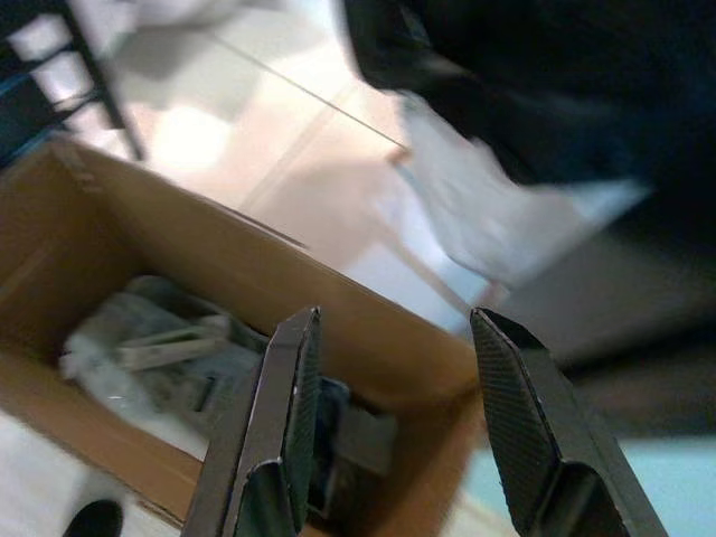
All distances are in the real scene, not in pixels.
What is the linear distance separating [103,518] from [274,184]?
595 millimetres

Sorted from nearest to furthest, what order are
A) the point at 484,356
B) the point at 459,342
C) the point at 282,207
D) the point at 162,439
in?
the point at 484,356 < the point at 459,342 < the point at 162,439 < the point at 282,207

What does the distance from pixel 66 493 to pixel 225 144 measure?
0.630 meters

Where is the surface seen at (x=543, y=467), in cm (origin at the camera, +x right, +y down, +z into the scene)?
(2.9, 3.3, 7.3)

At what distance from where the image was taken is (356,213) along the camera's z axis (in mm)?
893

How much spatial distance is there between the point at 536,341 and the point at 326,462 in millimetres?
544

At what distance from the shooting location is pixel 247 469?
68 mm

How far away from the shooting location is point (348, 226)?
87.8 cm

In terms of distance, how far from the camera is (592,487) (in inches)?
2.67

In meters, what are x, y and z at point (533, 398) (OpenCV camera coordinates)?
(0.030, 0.023, 0.079)

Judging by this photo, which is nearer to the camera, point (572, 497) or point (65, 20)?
point (572, 497)

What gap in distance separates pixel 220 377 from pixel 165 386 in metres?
0.066

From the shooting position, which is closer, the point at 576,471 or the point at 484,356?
the point at 576,471

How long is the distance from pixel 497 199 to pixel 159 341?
429 mm

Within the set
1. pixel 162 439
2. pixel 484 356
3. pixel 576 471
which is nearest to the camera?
pixel 576 471

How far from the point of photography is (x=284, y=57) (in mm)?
1021

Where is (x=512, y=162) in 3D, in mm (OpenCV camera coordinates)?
(140, -93, 421)

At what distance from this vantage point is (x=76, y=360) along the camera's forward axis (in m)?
0.481

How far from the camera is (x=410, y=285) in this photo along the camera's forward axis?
848 millimetres

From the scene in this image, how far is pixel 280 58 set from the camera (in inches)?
40.05

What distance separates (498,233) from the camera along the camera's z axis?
548 millimetres

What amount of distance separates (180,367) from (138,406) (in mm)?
72

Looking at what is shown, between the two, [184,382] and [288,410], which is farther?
[184,382]
